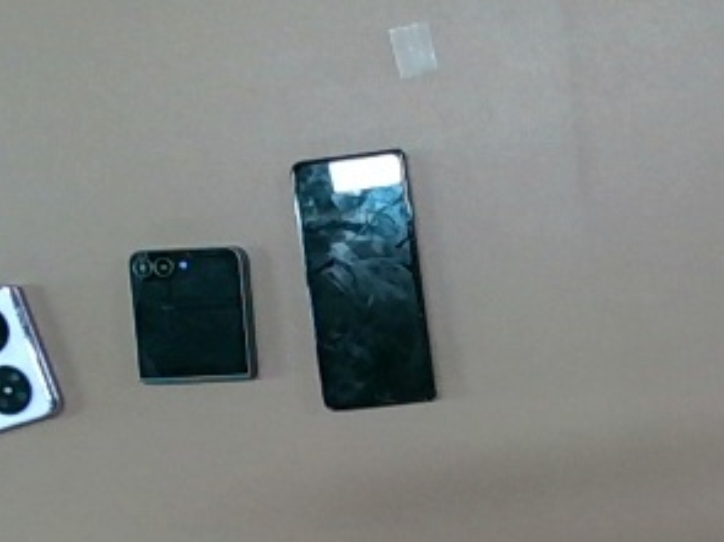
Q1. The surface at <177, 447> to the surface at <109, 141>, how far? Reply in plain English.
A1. The straight-line distance between the surface at <177, 447> and the surface at <109, 141> is 20 cm.

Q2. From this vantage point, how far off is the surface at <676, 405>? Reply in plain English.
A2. The surface at <676, 405> lies at roughly 58 cm from the camera.

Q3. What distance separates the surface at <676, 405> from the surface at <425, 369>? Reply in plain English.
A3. Taking depth into account, the surface at <676, 405> and the surface at <425, 369> are 16 cm apart.

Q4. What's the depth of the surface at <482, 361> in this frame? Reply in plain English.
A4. From where the picture was taken, the surface at <482, 361> is about 60 cm away.

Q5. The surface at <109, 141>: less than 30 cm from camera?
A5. No.

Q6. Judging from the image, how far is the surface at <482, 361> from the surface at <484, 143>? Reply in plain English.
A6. The real-world distance between the surface at <482, 361> and the surface at <484, 143> is approximately 14 cm.

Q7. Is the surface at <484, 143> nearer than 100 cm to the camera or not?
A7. Yes.

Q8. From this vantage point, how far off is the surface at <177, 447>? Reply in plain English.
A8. From the viewpoint of this photo, the surface at <177, 447> is 64 cm away.

